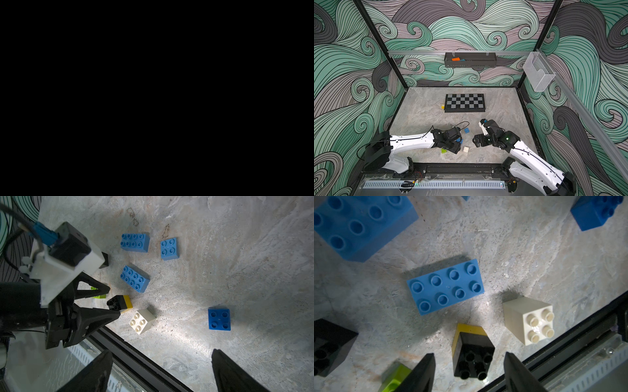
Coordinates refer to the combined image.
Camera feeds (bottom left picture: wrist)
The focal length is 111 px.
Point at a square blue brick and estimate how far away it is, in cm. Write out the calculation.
Location: (219, 318)
Endpoints: (219, 308), (219, 330)
Size in the image = 330 - 308 = 22 px
True size ~ 3.3 cm
Depth = focal length * true size / size in the image = 111 * 3.3 / 22 = 16.6 cm
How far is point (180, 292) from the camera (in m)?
0.218
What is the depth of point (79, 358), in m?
0.327
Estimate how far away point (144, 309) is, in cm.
23.5
